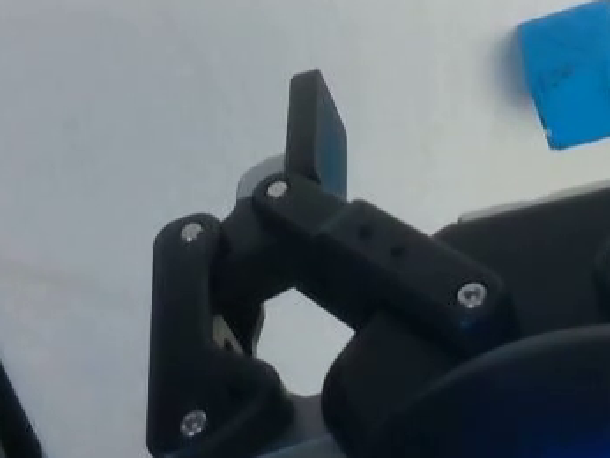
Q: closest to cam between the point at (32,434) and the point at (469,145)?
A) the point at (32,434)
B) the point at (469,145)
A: B) the point at (469,145)
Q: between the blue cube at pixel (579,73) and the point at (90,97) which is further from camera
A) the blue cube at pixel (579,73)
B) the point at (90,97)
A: B) the point at (90,97)
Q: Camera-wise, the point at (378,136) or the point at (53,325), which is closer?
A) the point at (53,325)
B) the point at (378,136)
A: B) the point at (378,136)
